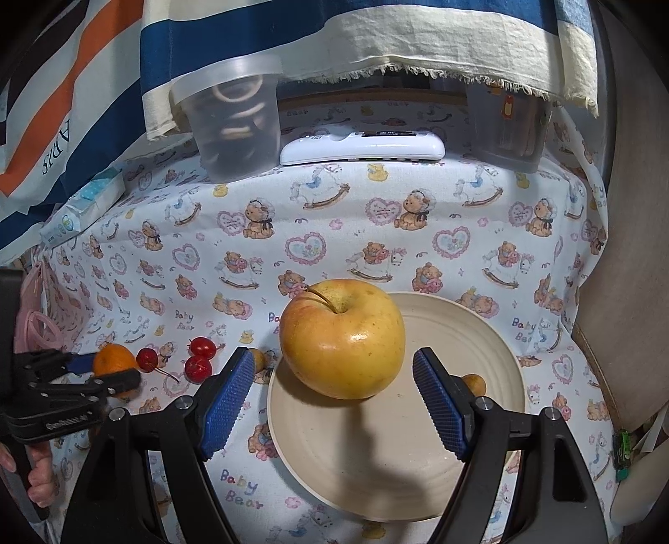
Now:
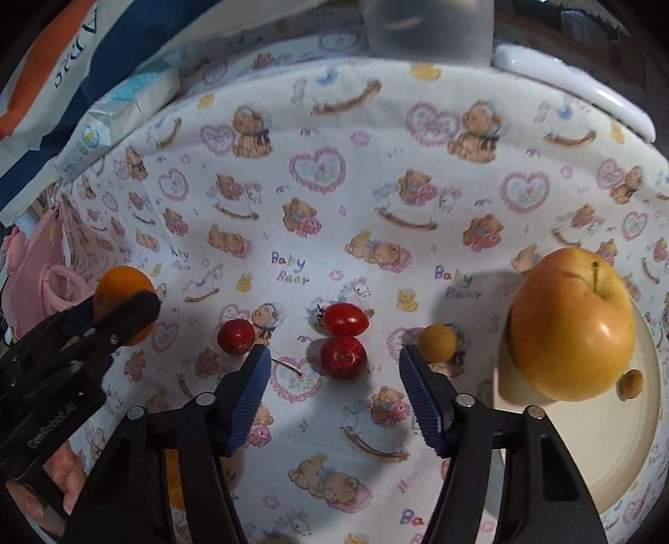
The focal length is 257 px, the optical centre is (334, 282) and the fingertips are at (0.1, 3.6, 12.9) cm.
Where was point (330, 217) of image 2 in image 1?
[200, 286]
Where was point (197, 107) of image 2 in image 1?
[126, 217]
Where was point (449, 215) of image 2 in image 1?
[261, 276]
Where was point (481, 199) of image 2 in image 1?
[276, 261]
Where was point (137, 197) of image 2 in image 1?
[97, 270]
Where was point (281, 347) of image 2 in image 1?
[171, 367]
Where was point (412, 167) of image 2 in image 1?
[228, 249]
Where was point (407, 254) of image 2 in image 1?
[248, 306]
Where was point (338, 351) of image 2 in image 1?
[194, 366]
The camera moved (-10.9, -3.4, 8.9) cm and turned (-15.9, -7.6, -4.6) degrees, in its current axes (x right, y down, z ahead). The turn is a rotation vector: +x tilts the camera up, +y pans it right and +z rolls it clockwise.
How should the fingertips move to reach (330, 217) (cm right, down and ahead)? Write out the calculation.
In image 1: (200, 286)
Lens distortion: too large to triangulate
Depth by eye ≈ 17.5 cm
Right of the camera = (x - centre x) * depth / focal length = (330 - 334) * 17.5 / 257 = -0.3 cm
Down from the camera = (y - centre y) * depth / focal length = (217 - 282) * 17.5 / 257 = -4.4 cm
From the fingertips = (right, down, depth) - fingertips = (-0.3, -4.4, 17.5) - (0.1, 3.6, 12.9) = (-0.4, -8.0, 4.6) cm
Between the fingers? no
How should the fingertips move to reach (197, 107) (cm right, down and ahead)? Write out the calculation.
In image 1: (126, 217)
Lens distortion: too large to triangulate
Depth by eye ≈ 12.2 cm
Right of the camera ≈ -9.0 cm
Down from the camera ≈ -11.5 cm
From the fingertips = (right, down, depth) - fingertips = (-9.0, -11.5, 12.2) - (0.1, 3.6, 12.9) = (-9.1, -15.1, -0.7) cm
Between the fingers? no
